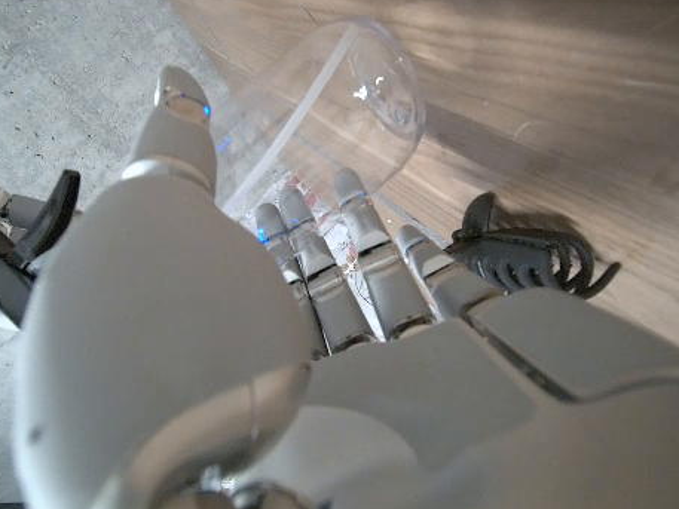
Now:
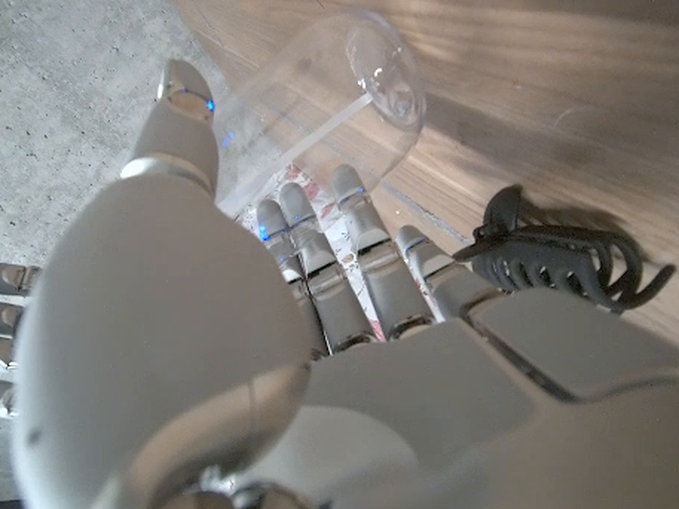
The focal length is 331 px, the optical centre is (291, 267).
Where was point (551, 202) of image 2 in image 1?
[519, 207]
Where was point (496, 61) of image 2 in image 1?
[467, 81]
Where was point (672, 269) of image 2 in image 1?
[618, 266]
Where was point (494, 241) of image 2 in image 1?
[468, 242]
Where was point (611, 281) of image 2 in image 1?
[569, 277]
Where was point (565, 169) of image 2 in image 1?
[528, 177]
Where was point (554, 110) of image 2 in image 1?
[515, 124]
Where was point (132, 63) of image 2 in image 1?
[141, 71]
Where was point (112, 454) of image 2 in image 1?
on the gripper
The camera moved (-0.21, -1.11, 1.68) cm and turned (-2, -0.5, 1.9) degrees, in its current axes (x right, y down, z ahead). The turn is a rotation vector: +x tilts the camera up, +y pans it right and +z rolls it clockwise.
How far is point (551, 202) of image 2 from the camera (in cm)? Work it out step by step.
In image 1: (519, 207)
Lens distortion: small
Without the rotation = (519, 207) rotated by (2, 0.5, -1.9) degrees = (523, 187)
Shift in x = 523 − 551 = -28 px
Pixels from centre = 523 − 291 = 232 px
Depth = (focal length × move right − pixels from centre × move ahead) / shift = (331 × (-0.21) − 232 × 1.68) / (-28) = (-69.51 − 389.76) / (-28) = -459.27 / (-28) = 16.4 cm
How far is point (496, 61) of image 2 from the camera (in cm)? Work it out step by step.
In image 1: (467, 81)
Lens distortion: small, but non-square pixels can throw off triangulation
Depth by eye ≈ 13.1 cm
